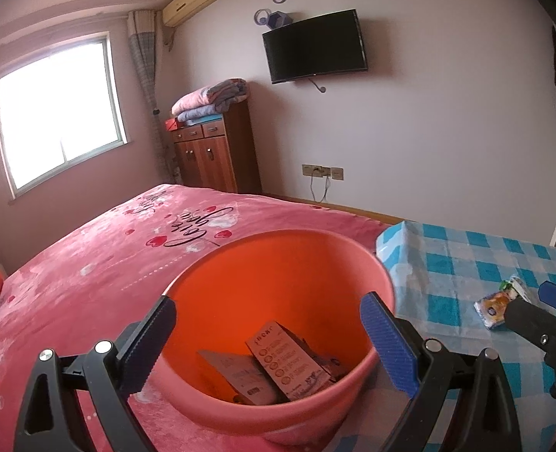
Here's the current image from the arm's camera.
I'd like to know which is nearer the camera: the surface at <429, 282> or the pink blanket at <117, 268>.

Should be the surface at <429, 282>.

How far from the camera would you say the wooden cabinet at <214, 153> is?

191 cm from the camera.

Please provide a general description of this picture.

The picture shows a room seen from a gripper's camera, with an orange container in the foreground, pink and blue checked fabrics, a wooden cabinet and a wall-mounted television.

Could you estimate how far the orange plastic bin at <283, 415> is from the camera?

The orange plastic bin at <283, 415> sits about 10 cm away.

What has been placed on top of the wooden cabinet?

Folded blankets are on top of the wooden cabinet.

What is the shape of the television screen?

Rectangular

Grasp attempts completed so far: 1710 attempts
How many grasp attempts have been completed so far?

1710 attempts

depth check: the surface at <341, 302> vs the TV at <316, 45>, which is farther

The TV at <316, 45> is deeper.

